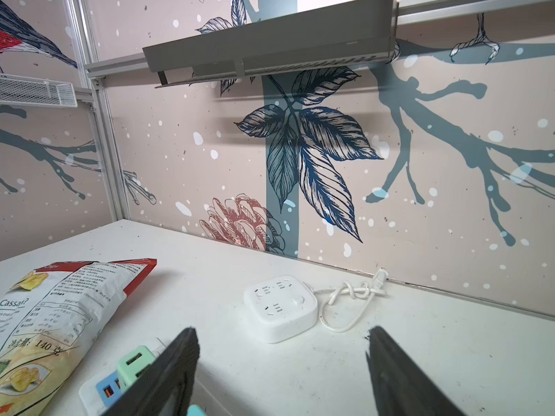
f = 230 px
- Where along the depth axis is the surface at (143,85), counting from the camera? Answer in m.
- Roughly 0.649 metres
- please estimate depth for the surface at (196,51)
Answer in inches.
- Roughly 13.9 inches
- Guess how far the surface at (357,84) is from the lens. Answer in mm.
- Roughly 421 millimetres
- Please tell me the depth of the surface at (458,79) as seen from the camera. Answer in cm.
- Roughly 35.3 centimetres
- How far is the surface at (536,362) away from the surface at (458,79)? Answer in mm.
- Roughly 374 millimetres
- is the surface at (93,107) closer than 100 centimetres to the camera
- Yes
